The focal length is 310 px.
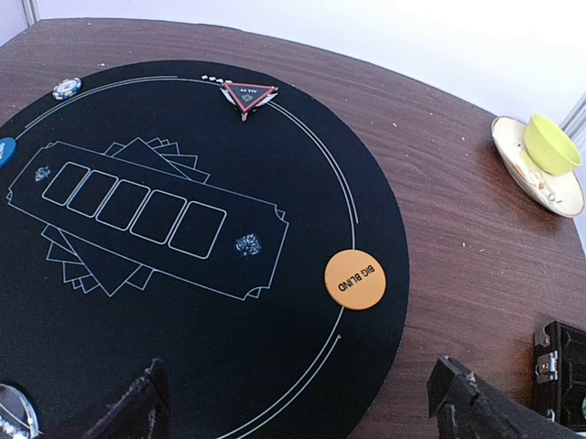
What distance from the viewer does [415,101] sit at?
41.3 cm

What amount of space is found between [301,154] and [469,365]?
0.245m

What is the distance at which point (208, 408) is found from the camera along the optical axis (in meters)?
0.163

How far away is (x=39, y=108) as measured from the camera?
277 mm

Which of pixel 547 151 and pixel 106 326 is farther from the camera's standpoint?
pixel 547 151

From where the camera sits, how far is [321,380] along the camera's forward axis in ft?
0.609

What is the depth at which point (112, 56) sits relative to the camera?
1.188 ft

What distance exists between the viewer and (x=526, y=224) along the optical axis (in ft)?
1.029

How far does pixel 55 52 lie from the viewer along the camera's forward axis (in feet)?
1.172

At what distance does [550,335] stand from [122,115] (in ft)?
1.591

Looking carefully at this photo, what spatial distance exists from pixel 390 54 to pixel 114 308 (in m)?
0.502

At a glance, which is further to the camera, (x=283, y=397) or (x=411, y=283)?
(x=411, y=283)

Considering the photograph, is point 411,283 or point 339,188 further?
point 339,188

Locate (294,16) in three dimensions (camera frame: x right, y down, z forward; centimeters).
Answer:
(-0.5, -32.0, 42.6)

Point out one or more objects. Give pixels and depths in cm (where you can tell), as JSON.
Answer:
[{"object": "green bowl", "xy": [552, 144]}, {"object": "plate", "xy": [513, 151], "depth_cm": 38.5}, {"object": "orange big-blind disc", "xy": [354, 279], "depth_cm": 22.9}, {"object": "red triangle marker", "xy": [248, 95], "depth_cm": 32.3}]

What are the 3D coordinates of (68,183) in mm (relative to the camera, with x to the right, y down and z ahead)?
(-211, -31, 231)

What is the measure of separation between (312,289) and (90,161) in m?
0.236

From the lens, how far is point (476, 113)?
44.3cm
